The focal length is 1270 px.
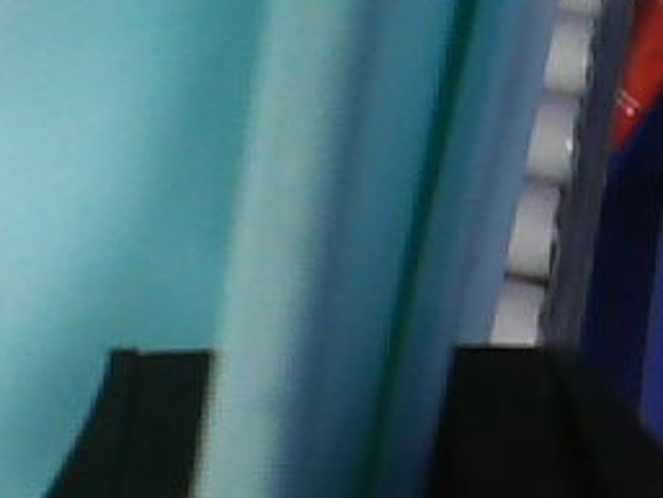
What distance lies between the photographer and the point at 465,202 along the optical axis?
0.323 ft

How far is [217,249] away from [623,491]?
0.391 ft

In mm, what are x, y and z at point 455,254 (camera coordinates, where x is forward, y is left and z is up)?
(98, -9, 0)

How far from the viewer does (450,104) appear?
0.096 metres

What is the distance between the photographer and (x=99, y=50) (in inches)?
7.73

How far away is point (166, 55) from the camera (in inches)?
7.69

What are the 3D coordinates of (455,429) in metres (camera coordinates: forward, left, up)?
(0.098, -0.009, -0.013)

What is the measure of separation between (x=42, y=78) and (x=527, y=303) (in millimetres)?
218

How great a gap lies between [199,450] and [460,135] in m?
0.030

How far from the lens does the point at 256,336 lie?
79mm

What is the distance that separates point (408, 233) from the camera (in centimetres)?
9.3

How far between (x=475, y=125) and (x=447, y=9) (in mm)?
10

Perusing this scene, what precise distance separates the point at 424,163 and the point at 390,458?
0.021 meters

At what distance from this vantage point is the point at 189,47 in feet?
0.639

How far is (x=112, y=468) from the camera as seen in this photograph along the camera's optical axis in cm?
9.2

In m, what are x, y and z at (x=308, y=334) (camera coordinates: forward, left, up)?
(0.080, 0.001, -0.005)

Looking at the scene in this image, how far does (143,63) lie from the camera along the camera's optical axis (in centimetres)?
19.6
